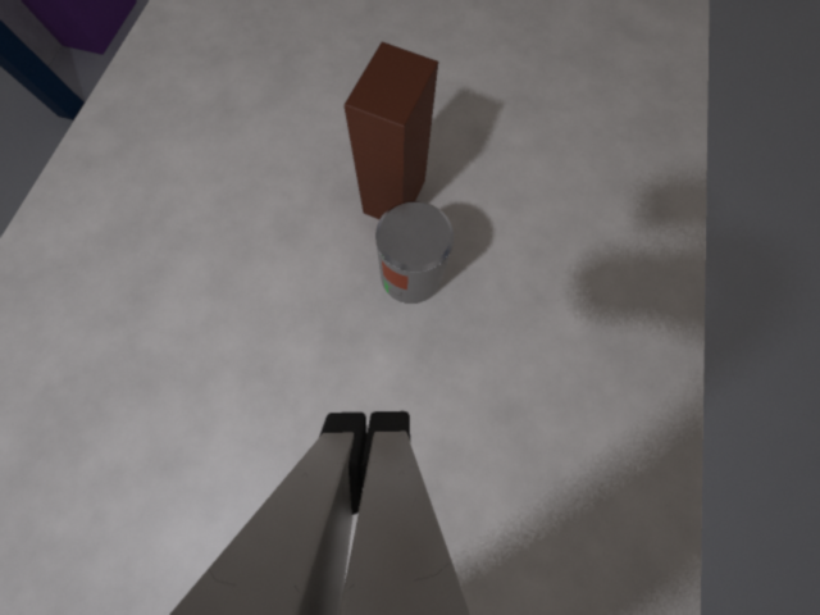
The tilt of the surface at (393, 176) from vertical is 0°.
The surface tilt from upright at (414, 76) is 90°.
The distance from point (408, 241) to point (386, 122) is 10.0 centimeters.
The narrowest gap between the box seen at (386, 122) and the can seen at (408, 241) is 2.7 centimeters.
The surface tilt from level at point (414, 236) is 0°.
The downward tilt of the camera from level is 74°.
